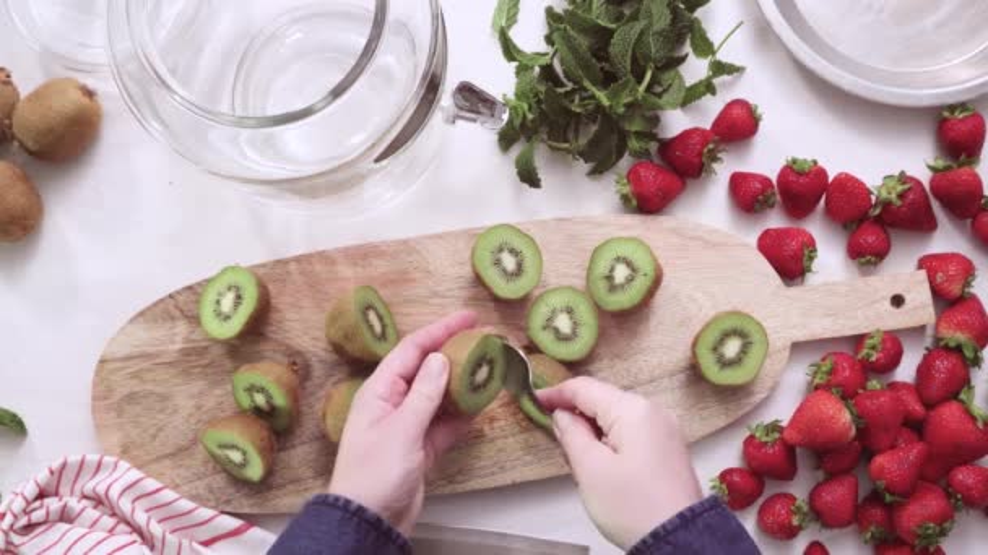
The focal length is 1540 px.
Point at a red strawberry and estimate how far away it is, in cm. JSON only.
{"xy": [819, 422], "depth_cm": 102.5}
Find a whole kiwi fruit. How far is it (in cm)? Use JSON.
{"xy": [57, 120], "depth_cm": 104.5}
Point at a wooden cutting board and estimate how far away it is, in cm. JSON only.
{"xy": [431, 288], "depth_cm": 105.4}
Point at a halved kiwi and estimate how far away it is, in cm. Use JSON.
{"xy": [473, 370], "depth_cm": 96.6}
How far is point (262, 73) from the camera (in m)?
1.046
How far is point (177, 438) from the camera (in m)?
1.054
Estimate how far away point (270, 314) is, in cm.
105.5
